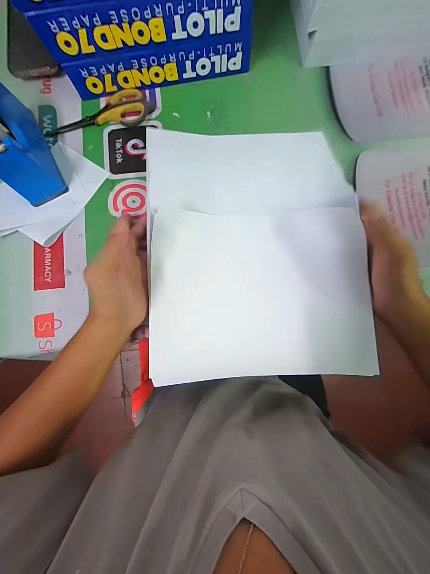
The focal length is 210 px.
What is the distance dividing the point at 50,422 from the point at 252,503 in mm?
225

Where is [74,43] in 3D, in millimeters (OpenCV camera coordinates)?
(-184, -320, 282)

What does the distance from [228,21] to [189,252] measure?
0.311m

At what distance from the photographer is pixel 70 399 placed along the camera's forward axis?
0.245 meters

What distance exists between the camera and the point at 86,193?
32.8 cm

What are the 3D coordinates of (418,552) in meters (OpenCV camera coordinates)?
(0.134, 0.175, 0.141)

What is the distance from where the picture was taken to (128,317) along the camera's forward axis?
0.807ft

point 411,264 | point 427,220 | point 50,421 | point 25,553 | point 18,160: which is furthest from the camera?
point 427,220

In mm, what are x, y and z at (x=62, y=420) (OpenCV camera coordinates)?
(-176, 153, 247)

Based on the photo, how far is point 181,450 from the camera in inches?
8.68

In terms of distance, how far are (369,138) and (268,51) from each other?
0.740 ft

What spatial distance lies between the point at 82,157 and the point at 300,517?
49.4 cm

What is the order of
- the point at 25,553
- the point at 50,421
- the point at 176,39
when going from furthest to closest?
1. the point at 176,39
2. the point at 50,421
3. the point at 25,553

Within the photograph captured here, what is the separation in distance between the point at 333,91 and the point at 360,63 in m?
0.067

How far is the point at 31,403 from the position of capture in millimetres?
227

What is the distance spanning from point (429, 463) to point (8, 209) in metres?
0.618

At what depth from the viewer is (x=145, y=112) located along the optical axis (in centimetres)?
34.0

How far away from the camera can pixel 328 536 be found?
0.148m

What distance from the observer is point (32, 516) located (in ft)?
0.591

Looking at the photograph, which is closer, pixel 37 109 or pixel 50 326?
pixel 50 326

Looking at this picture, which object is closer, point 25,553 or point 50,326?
point 25,553

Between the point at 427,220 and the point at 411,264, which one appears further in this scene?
the point at 427,220

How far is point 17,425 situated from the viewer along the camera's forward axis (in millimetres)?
223
